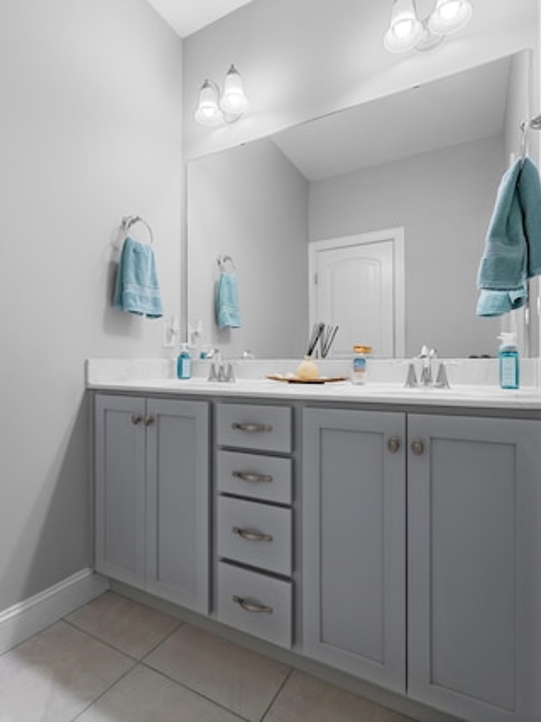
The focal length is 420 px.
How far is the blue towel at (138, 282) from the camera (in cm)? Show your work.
Edges: (144, 242), (137, 315)
True size ≈ 31.4 cm
Apparent size = √((144 - 137)² + (315 - 242)²) = 73 px
Depth = focal length · true size / apparent size = 420 · 31.4 / 73 = 180.7 cm
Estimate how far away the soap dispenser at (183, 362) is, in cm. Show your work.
Edges: (183, 344), (183, 379)
True size ≈ 17.1 cm
Apparent size = 379 - 344 = 35 px
Depth = focal length · true size / apparent size = 420 · 17.1 / 35 = 205.2 cm
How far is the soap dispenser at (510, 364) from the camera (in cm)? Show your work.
Edges: (509, 332), (508, 389)
True size ≈ 17.6 cm
Apparent size = √((509 - 508)² + (389 - 332)²) = 57 px
Depth = focal length · true size / apparent size = 420 · 17.6 / 57 = 129.7 cm
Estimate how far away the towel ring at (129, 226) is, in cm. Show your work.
Edges: (121, 229), (153, 229)
True size ≈ 14.1 cm
Apparent size = 153 - 121 = 32 px
Depth = focal length · true size / apparent size = 420 · 14.1 / 32 = 185.1 cm
